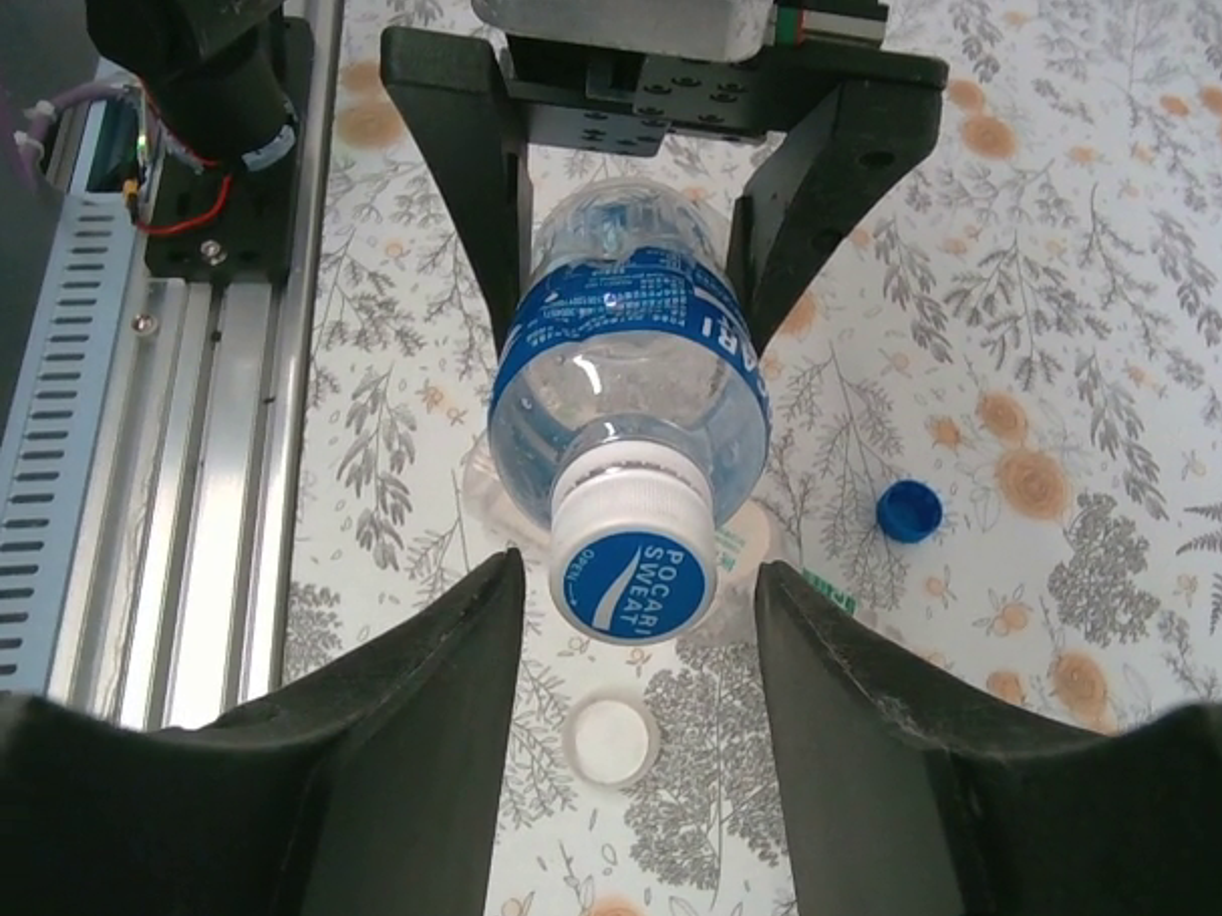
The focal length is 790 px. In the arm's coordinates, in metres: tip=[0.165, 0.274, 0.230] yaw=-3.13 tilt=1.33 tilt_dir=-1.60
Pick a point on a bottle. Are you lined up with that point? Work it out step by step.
Bottle: at (629, 359)
Going straight down, the gripper lands at: (638, 577)
Error right in the image ≈ -0.004 m
Error up in the image ≈ 0.041 m
Image right, in the arm's axes = (cos(yaw), sin(yaw)) = (cos(-3.13), sin(-3.13)) = (-1.000, -0.012)
Image up, in the arm's axes = (-sin(yaw), cos(yaw)) = (0.012, -1.000)
Move = error right × image right + error up × image up = -0.004 × (-1.000, -0.012) + 0.041 × (0.012, -1.000) = (0.004, -0.041) m
Target = tip + move = (0.165, 0.274) + (0.004, -0.041) = (0.169, 0.233) m
Distance to move = √(0.004² + (-0.041)²) = 0.041 m
Lined up (within 0.02 m)? 0.041 ≥ 0.02, so no
